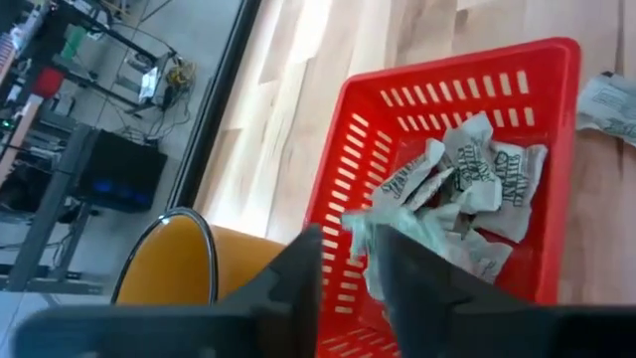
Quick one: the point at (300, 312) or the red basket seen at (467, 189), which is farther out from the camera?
The red basket seen at (467, 189).
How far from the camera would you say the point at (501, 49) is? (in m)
0.138 m.
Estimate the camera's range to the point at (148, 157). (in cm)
241.2 cm.
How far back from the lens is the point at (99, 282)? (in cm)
247.7 cm.
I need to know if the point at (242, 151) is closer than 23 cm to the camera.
Nope.
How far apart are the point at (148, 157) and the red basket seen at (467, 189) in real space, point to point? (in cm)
264.3 cm.
